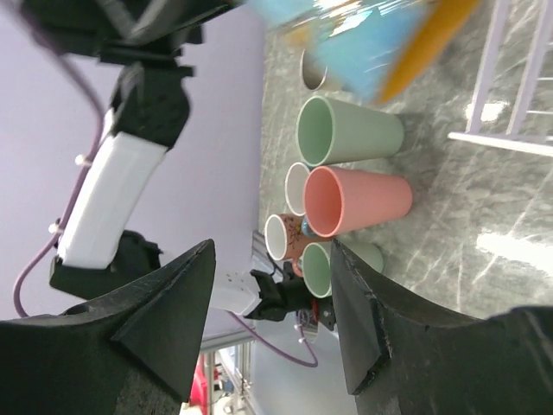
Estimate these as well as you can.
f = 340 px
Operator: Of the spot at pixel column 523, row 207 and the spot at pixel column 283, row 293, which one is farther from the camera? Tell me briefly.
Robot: The spot at pixel column 283, row 293 is deeper.
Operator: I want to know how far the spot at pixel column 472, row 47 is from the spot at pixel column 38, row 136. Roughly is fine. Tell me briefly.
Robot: Estimated: 0.76 m.
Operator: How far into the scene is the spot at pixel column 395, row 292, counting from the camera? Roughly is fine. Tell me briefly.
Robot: Depth: 0.09 m.
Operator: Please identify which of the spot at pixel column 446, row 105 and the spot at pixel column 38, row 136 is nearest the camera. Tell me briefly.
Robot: I'd say the spot at pixel column 446, row 105.
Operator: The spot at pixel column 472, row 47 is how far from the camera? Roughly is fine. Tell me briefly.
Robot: Close to 0.37 m.
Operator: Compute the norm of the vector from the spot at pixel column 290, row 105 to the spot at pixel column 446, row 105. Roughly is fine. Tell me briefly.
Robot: That's roughly 0.39 m.
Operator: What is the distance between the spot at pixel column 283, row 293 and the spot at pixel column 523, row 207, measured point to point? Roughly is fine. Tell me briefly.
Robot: The distance is about 0.43 m.
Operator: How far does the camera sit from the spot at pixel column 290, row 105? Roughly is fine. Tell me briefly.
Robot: Looks like 0.73 m.
